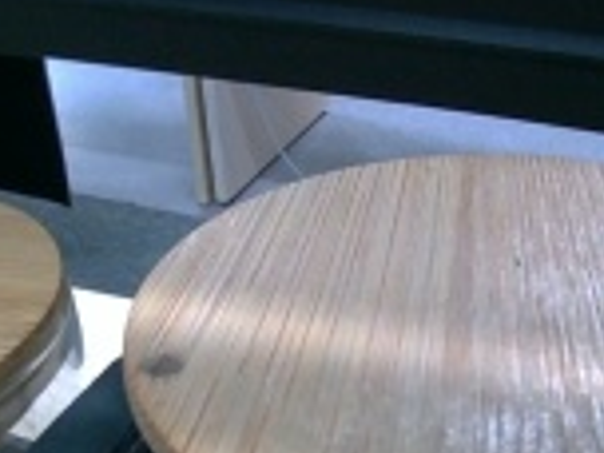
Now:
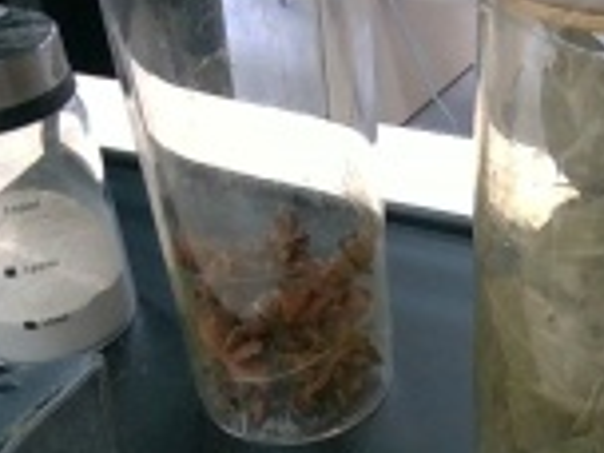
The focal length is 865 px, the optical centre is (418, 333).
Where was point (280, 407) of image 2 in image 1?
out of view
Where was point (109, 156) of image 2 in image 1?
out of view
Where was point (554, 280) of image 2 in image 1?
out of view
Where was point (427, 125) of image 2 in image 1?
[279, 181]
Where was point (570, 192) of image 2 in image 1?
out of view
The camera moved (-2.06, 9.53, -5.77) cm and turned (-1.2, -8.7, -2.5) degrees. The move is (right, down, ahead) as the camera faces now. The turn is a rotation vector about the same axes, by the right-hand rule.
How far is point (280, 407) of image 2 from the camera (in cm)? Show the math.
Same point in image 1: out of view, so can't triangulate
Depth ≈ 26.0 cm
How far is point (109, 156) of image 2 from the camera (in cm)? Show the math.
Same point in image 1: out of view, so can't triangulate
Depth ≈ 42.1 cm
